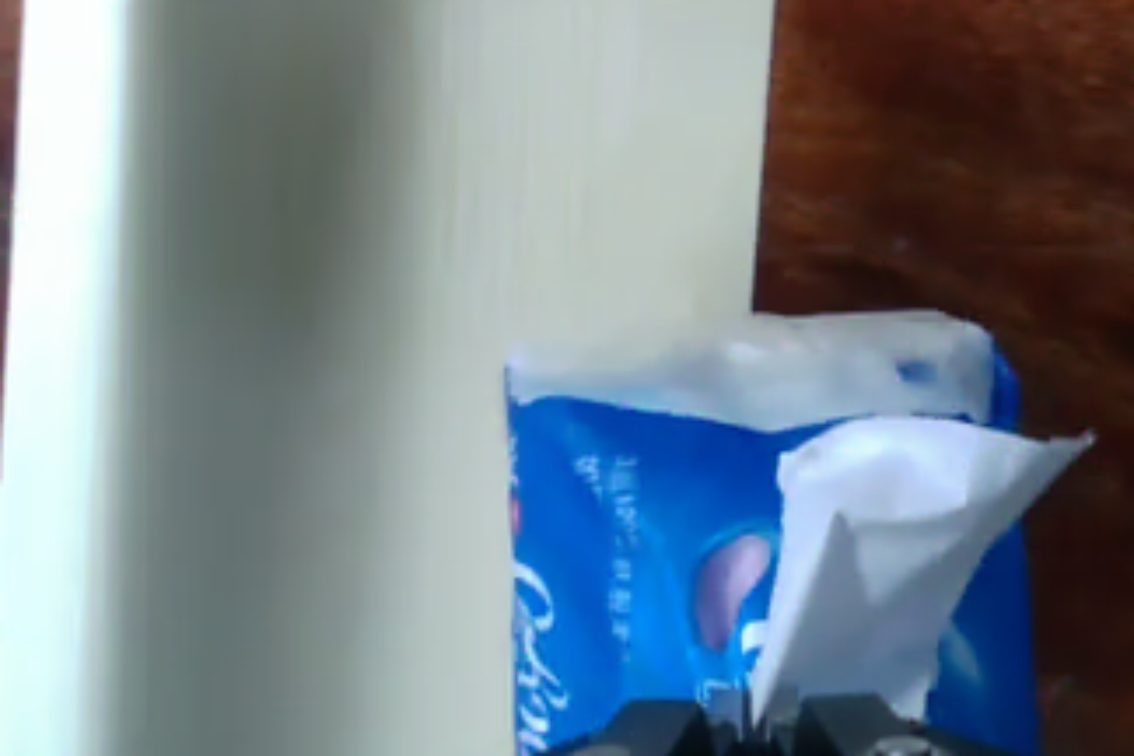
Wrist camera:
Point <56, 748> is ten inches above the table.
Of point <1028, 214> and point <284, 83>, point <1028, 214> is lower.
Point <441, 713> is ten inches above the table.
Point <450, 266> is ten inches above the table.
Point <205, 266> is ten inches above the table.
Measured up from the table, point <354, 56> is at ten inches.
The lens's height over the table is twenty-four inches.
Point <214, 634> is ten inches above the table.
